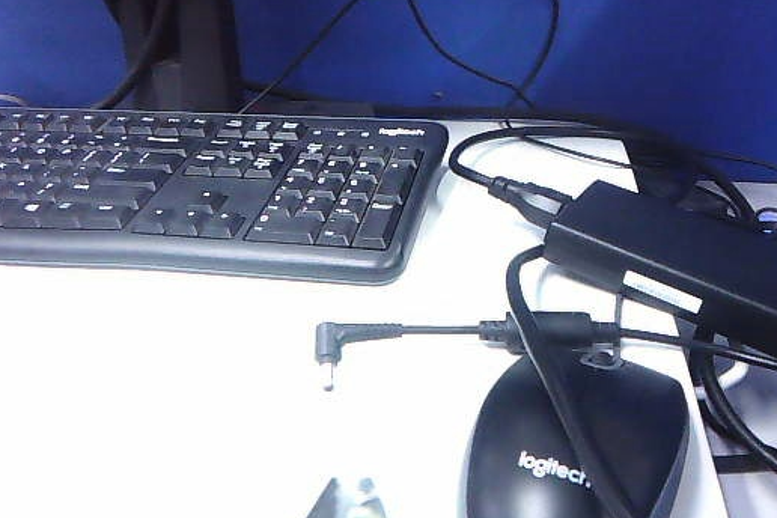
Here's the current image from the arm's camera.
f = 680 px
whats the distance gripper tips -> the black power adapter seen at (x=705, y=267)
(in meters) Just the number.
0.253
what sideways move puts the gripper in line with the black mouse seen at (x=569, y=478)? (in meters) Just the number. Positive means right.
0.052
need to line the fingers up with the loose barrel plug seen at (x=329, y=350), which way, left or right?
left
